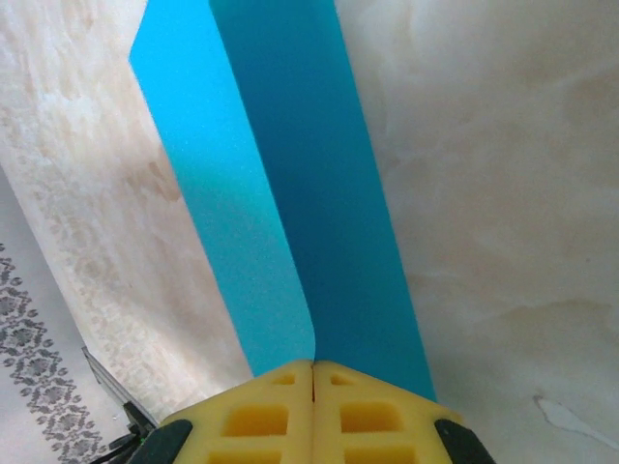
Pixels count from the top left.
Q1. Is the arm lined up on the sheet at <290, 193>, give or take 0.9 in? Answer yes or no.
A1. No

